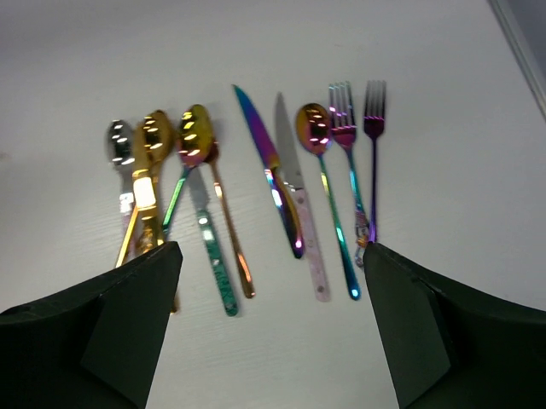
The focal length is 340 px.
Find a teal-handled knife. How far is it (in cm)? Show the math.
Position in the image: (198, 191)
Edges: (192, 171), (231, 315)
Size in pixels = √((231 - 192)² + (315 - 171)²) = 149 px
Physical size ≈ 16.1 cm
Distance = focal length · physical size / size in pixels = 340 · 16.1 / 149 = 36.7 cm
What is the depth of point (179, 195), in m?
0.376
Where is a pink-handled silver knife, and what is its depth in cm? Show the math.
Position in the image: (283, 129)
Edges: (275, 103), (322, 300)
Size in pixels = √((322 - 275)² + (300 - 103)²) = 203 px
Physical size ≈ 22.1 cm
Distance = focal length · physical size / size in pixels = 340 · 22.1 / 203 = 37.0 cm
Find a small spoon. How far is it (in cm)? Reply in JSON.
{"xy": [311, 118], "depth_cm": 35.0}
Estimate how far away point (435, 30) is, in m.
0.380
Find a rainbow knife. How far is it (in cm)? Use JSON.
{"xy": [264, 145], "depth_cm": 37.3}
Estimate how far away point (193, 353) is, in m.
0.338
